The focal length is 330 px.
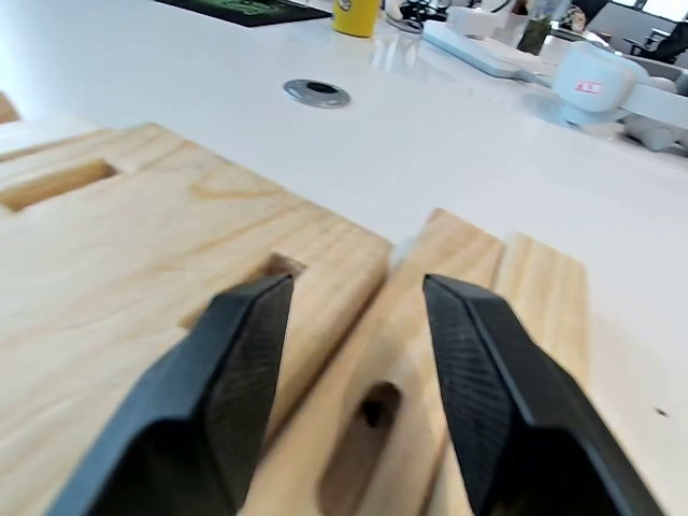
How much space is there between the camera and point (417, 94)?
1.123 feet

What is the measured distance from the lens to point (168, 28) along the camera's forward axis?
0.354m

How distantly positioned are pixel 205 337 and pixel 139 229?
63 millimetres

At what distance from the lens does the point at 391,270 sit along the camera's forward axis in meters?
0.122

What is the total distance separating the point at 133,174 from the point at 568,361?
0.165m

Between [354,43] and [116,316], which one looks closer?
[116,316]

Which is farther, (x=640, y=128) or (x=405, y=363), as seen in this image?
(x=640, y=128)

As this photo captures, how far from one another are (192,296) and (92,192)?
58 millimetres

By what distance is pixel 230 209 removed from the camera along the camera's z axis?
0.390ft

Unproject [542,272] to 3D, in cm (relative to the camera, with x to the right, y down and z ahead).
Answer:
(7.8, 0.0, 13.4)

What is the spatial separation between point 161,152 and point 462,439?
0.486 feet

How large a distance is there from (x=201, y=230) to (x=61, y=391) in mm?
58

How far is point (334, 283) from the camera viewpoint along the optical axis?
10.6 centimetres

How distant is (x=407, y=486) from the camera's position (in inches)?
2.75

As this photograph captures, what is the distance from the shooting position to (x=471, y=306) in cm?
7.2

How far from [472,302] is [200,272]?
0.076 meters

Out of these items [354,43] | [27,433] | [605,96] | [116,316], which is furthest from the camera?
[354,43]

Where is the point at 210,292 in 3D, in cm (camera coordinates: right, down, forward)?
(-4.0, 0.6, 9.2)

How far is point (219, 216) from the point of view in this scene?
0.115 meters

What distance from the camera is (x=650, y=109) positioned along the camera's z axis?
31.5cm

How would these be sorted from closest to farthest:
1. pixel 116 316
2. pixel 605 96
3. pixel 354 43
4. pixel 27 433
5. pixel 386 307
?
pixel 27 433, pixel 116 316, pixel 386 307, pixel 605 96, pixel 354 43

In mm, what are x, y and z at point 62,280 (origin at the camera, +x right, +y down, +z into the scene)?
(-76, 2, 86)

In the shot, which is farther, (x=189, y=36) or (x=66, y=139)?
(x=189, y=36)
